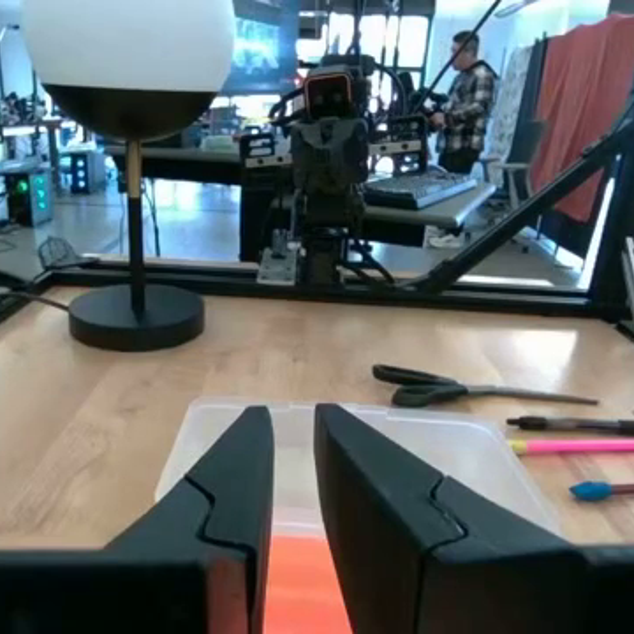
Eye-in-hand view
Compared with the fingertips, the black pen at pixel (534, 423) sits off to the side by 0.239 m right.
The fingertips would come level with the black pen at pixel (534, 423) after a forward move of 0.322 m.
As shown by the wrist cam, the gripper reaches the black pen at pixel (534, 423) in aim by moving down.
